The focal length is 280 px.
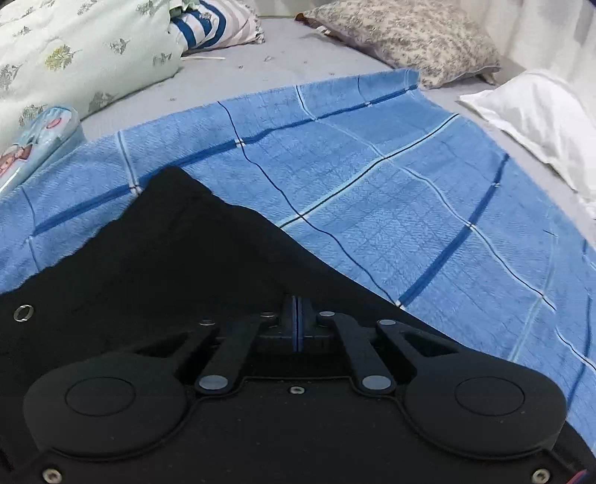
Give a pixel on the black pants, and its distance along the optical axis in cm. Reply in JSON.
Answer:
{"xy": [167, 253], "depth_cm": 17.4}

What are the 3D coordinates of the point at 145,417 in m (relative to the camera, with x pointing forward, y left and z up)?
(0.042, 0.032, -0.038)

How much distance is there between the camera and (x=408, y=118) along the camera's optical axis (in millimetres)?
331

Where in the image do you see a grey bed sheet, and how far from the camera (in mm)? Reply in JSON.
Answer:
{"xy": [291, 48], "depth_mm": 560}

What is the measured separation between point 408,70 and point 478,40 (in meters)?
0.538

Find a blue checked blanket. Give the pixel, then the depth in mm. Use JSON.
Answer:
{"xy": [372, 178], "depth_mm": 245}

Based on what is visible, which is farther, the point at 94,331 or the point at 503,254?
the point at 503,254

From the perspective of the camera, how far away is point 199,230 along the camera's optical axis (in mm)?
186

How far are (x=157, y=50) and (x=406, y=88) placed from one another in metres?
0.425

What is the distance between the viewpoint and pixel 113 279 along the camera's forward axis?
156 millimetres

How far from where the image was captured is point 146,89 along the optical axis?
377 millimetres

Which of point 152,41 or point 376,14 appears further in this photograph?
point 376,14

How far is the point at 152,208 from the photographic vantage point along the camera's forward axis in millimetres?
194

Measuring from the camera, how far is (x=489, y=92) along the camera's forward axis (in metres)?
0.475

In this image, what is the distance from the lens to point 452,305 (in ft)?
0.580

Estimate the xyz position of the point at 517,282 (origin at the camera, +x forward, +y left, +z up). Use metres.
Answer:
(0.188, -0.199, -0.043)

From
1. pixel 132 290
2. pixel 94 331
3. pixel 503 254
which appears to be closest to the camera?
pixel 94 331

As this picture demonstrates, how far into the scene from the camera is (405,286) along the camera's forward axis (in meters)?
0.185

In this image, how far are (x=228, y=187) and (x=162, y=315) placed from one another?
0.121 m

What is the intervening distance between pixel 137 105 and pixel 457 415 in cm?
46.7
